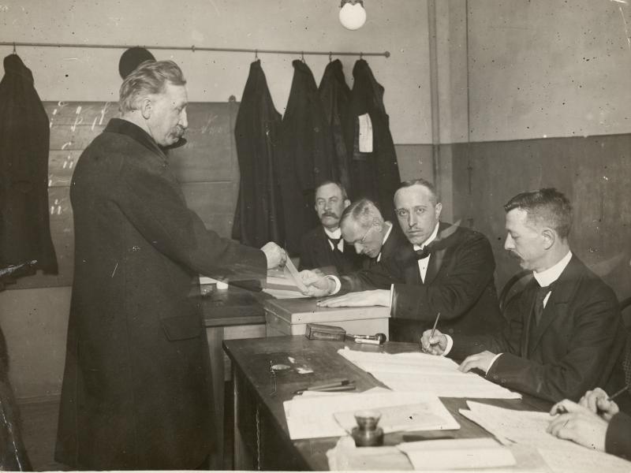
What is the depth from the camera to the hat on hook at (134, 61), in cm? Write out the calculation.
Opposite edges: (119, 73), (151, 52)
Actual size parallel to the image plane ≈ 28.1 cm
Size in pixels = √((151 − 119)² + (73 − 52)²) = 38 px
Focal length ≈ 590 px
Depth = focal length × actual size ÷ size in pixels = 590 × 28.1 ÷ 38 = 436.3 cm
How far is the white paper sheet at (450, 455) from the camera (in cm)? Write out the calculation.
Opposite edges: (407, 457), (512, 452)
Actual size parallel to the image plane ≈ 21.3 cm
Size in pixels = √((512 − 407)² + (457 − 452)²) = 105 px
Depth = focal length × actual size ÷ size in pixels = 590 × 21.3 ÷ 105 = 119.7 cm
